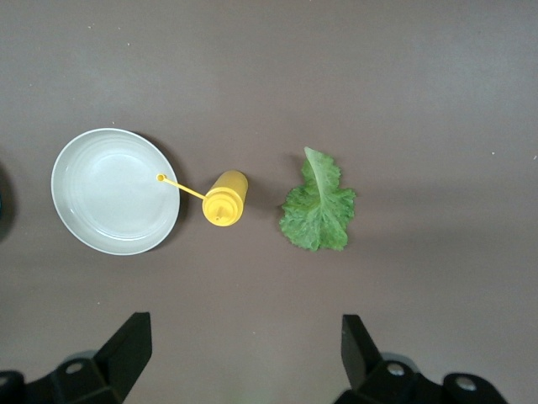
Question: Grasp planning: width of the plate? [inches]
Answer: 7.7 inches

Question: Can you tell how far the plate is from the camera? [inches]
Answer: 20.4 inches

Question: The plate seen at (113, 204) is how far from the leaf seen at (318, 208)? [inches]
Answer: 12.8 inches

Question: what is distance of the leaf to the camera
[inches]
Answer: 19.5 inches

